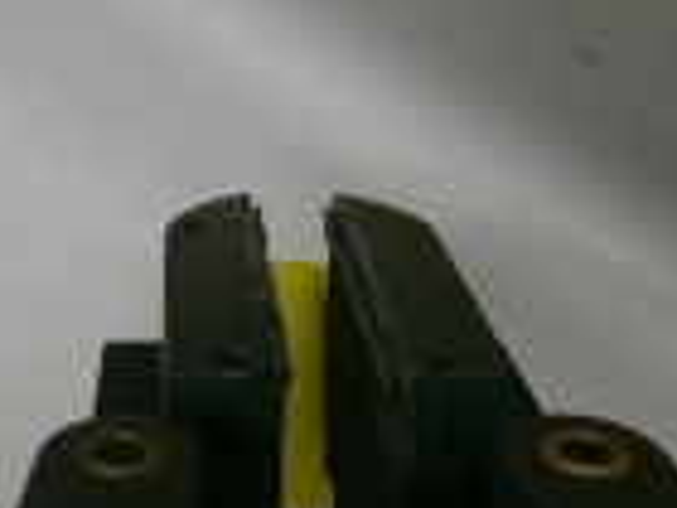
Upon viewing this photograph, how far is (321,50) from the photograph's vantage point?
0.457 ft

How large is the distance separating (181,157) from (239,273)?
5.1cm

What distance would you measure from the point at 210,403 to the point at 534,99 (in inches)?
2.90

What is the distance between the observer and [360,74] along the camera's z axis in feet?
0.45

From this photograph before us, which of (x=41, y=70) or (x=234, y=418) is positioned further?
(x=41, y=70)

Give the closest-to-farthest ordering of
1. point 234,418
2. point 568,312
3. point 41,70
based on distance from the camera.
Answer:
1. point 234,418
2. point 568,312
3. point 41,70

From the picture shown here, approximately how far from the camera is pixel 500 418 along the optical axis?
2.96 inches

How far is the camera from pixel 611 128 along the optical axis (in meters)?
0.13

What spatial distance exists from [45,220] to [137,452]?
0.07m

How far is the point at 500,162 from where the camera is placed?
0.426 ft

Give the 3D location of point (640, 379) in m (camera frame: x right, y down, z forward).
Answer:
(0.031, 0.013, 0.117)

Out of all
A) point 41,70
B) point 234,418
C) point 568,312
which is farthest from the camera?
point 41,70

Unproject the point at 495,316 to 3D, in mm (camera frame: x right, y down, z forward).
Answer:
(17, 7, 122)

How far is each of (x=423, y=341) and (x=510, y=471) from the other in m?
0.01

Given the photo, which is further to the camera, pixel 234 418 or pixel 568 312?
pixel 568 312

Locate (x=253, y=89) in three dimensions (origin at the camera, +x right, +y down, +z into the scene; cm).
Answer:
(-1.2, -2.2, 13.8)

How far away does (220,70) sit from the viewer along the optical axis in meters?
0.14

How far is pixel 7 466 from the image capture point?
0.392ft

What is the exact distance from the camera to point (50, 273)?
12.9cm

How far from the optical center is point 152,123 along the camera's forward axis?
0.451 ft

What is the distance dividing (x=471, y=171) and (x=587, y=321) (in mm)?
23

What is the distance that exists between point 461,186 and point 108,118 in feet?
0.15
